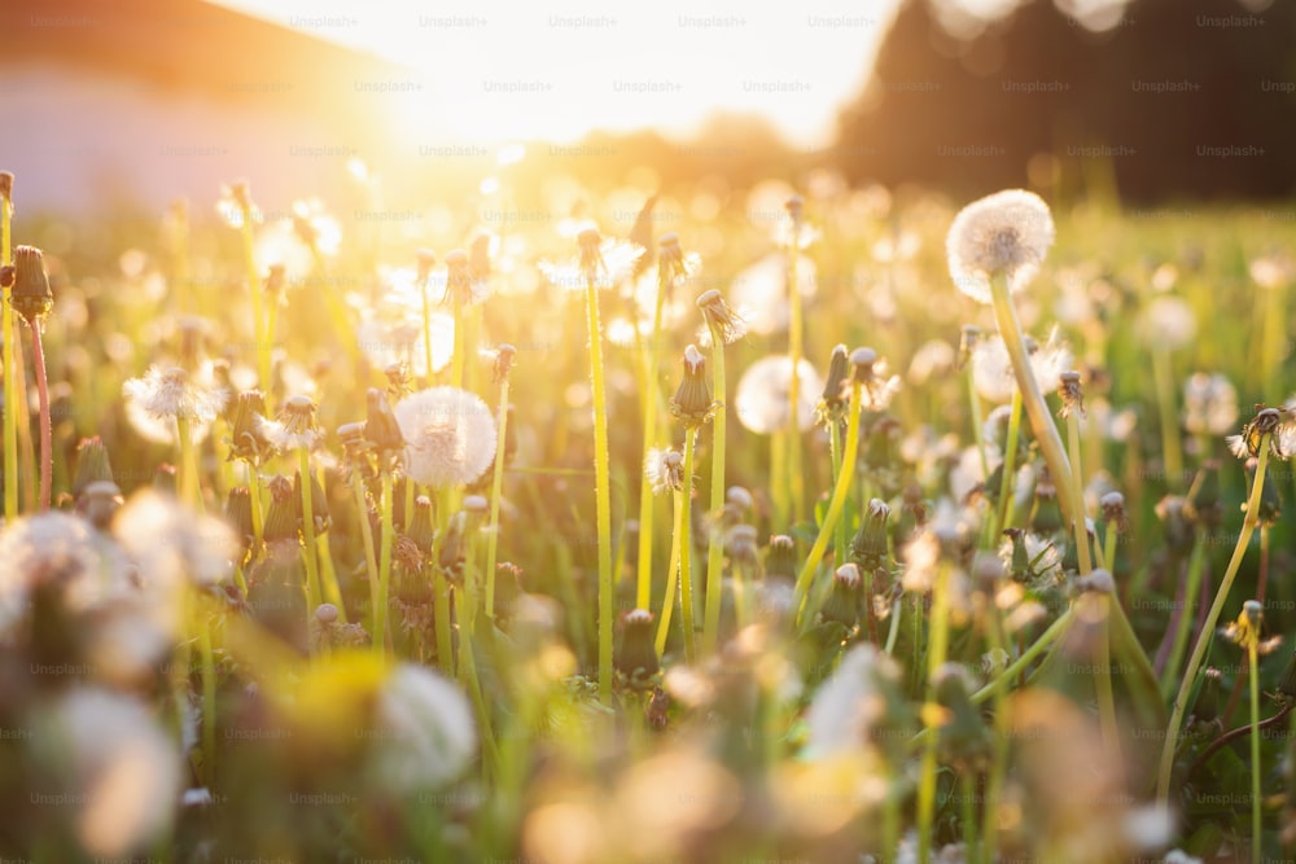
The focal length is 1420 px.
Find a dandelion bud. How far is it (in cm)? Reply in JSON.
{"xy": [694, 391], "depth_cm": 56.0}
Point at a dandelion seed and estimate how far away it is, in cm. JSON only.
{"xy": [998, 241], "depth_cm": 58.9}
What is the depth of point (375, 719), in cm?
40.2
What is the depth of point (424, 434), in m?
0.56
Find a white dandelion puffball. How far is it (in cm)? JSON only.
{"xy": [423, 729], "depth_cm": 40.5}
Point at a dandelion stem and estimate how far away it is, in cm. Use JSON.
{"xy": [603, 500], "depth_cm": 57.5}
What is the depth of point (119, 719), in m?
0.41
